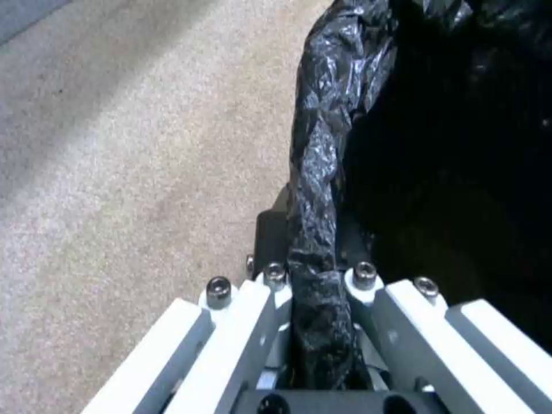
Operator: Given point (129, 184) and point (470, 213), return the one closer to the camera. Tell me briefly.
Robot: point (470, 213)
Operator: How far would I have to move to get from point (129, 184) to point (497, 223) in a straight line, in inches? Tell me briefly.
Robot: The distance is about 14.2 inches.
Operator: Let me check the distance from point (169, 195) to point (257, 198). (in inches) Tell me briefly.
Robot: 4.1 inches
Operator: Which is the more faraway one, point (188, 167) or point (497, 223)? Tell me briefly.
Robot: Point (188, 167) is further away.
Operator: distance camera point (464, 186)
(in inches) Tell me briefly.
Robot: That's 8.5 inches.
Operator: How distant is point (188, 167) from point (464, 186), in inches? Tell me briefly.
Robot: Just about 11.3 inches.
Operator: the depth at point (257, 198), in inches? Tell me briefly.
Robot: 13.5 inches from the camera.
